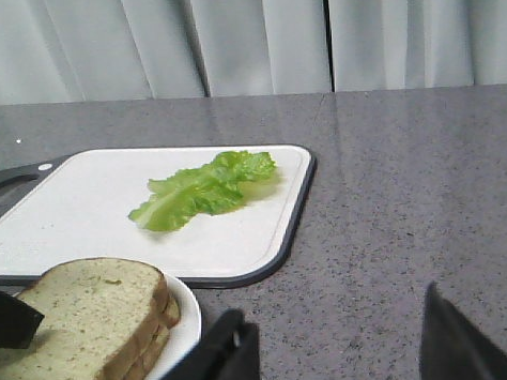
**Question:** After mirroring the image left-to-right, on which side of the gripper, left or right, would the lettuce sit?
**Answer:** right

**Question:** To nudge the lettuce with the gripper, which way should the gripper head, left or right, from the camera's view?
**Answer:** left

